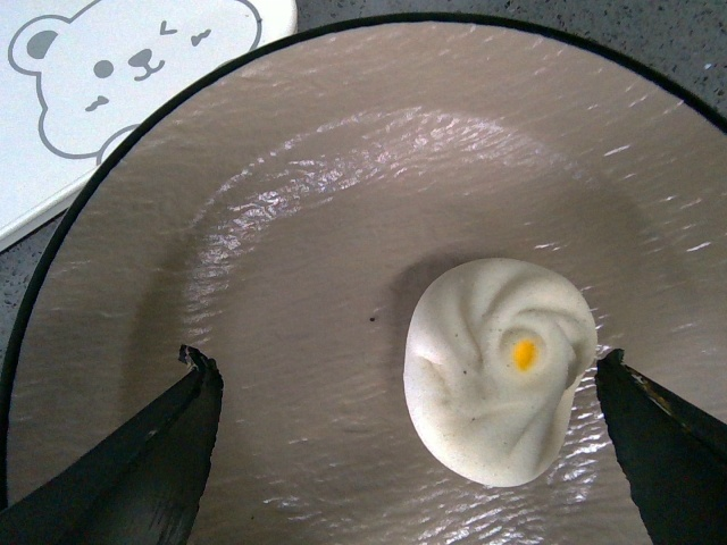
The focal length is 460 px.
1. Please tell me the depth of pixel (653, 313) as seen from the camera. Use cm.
12.7
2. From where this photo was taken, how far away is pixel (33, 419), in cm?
11.5
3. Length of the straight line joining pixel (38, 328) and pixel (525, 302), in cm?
12.8
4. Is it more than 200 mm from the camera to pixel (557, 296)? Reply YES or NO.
NO
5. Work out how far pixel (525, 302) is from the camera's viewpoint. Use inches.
4.4
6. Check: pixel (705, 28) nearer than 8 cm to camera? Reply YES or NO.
NO
